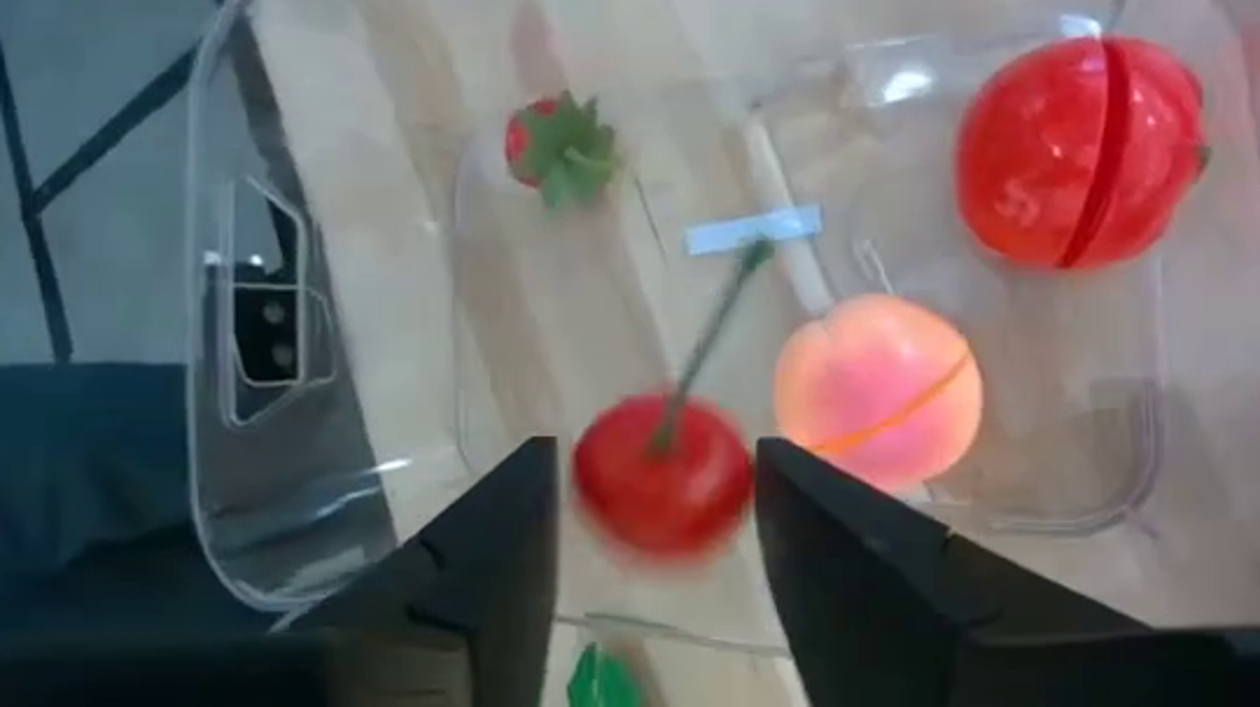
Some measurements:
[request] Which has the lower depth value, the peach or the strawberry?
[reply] the peach
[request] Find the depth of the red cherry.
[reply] 9.8 centimetres
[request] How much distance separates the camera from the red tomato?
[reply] 16.1 centimetres
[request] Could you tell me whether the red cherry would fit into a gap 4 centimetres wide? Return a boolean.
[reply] true
